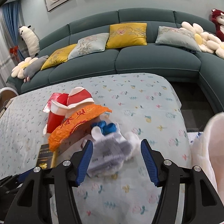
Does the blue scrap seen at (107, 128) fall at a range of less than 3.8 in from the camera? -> No.
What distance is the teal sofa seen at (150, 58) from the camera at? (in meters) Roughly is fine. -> ~0.67 m.
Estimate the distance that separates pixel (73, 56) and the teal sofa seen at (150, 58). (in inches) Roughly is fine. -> ~29 in.
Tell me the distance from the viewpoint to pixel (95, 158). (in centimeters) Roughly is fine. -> ~15 cm.
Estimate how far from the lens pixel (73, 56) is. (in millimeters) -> ~941 mm.
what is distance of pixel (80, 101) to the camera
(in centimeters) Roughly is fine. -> ~27 cm.
